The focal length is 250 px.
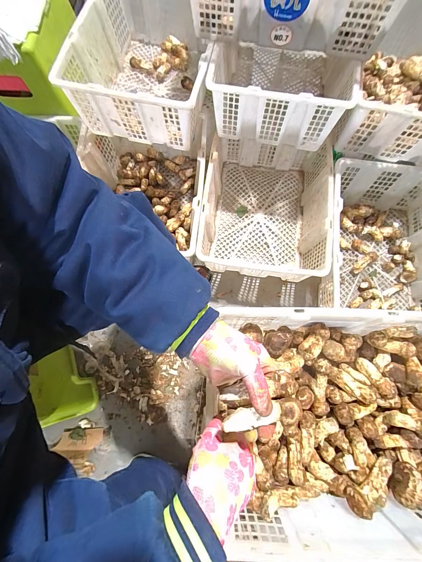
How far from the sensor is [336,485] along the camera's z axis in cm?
44.2

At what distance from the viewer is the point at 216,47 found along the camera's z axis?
2.055 feet

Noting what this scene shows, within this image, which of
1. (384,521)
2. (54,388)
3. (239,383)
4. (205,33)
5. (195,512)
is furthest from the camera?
(205,33)

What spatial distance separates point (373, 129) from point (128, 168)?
749 millimetres

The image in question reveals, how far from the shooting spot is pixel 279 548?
0.347 metres

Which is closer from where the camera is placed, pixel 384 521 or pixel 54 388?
pixel 384 521

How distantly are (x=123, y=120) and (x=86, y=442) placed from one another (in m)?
0.863

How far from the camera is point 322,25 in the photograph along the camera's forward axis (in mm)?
546

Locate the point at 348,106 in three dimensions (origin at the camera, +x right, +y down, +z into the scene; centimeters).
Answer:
(31.2, -39.6, 56.1)

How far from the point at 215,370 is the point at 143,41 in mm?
1115

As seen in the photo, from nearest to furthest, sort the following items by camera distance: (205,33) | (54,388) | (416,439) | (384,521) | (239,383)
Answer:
(239,383)
(384,521)
(416,439)
(54,388)
(205,33)

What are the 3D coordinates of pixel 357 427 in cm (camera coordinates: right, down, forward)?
(27.9, 27.9, 47.0)

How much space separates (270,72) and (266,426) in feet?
3.380

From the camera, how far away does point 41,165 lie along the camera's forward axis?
20.4 centimetres

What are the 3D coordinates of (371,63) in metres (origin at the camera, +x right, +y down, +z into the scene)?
(0.492, -0.666, 0.757)

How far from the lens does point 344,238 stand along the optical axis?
0.819 m

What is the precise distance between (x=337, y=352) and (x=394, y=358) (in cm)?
13.5

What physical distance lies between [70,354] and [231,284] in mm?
482

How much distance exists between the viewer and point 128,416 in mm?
679

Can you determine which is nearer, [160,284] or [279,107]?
[160,284]

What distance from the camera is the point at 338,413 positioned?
45.8 cm

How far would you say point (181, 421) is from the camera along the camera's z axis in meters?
0.677

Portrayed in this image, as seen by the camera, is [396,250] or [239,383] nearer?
[239,383]
